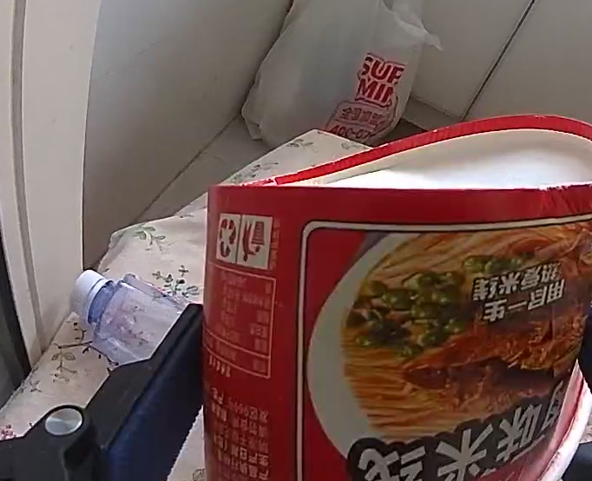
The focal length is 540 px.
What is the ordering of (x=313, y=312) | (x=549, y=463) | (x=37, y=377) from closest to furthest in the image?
(x=313, y=312) → (x=549, y=463) → (x=37, y=377)

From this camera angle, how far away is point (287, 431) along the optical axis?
8.3 centimetres

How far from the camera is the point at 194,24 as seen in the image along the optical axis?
0.616 meters

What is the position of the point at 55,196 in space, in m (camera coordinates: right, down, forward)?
(-0.141, -0.021, 0.289)

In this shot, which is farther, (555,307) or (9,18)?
(9,18)

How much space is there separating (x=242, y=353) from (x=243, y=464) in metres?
0.021

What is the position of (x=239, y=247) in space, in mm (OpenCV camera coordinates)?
(-9, 1, 83)

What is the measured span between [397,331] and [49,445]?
0.195 ft

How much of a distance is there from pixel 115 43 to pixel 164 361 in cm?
45.9

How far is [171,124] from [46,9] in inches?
21.19

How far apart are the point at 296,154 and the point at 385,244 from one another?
498 millimetres

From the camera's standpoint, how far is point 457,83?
41.05 inches

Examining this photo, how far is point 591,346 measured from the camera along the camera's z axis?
0.329ft

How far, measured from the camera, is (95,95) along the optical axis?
497 mm

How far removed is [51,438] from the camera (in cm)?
7.8

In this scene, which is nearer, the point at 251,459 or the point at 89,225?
the point at 251,459

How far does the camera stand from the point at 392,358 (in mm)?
81

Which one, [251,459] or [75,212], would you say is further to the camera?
[75,212]

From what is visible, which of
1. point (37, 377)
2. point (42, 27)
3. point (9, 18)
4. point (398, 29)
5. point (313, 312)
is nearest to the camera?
point (313, 312)

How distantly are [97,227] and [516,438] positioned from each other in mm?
638

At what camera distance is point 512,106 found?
3.373ft

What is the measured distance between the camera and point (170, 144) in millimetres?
754

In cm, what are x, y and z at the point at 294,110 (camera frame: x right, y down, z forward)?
(-0.5, -22.6, 92.2)
